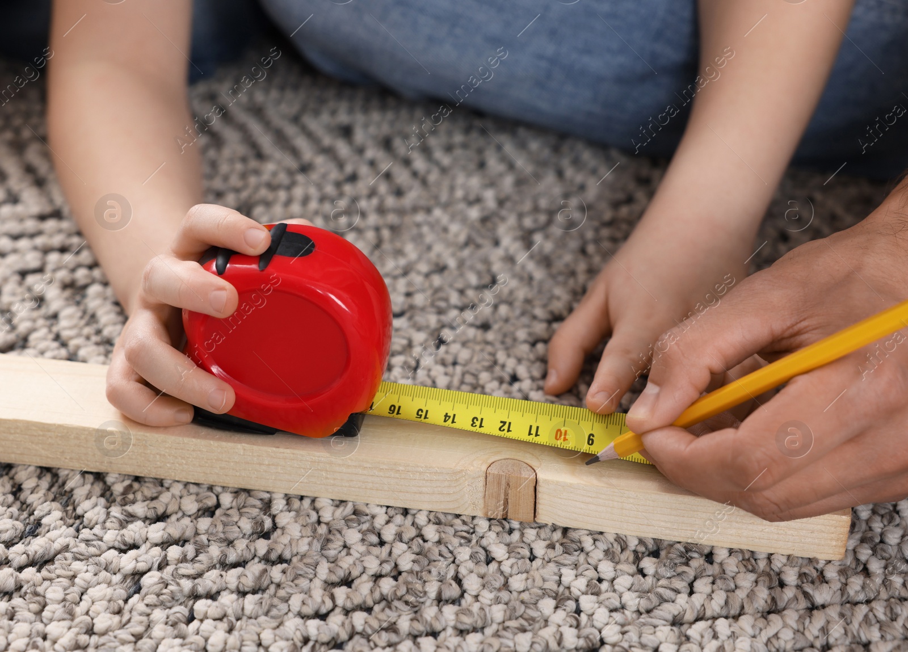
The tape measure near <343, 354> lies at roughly 300 mm from the camera.
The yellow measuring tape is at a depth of 337 mm.
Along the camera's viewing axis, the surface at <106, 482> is 338 mm out.
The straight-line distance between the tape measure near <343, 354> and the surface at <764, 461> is 134 mm.
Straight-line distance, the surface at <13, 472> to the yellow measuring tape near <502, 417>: 180 mm.
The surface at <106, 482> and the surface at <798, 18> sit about 328 mm from each other.
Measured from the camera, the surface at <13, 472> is 341 mm away.
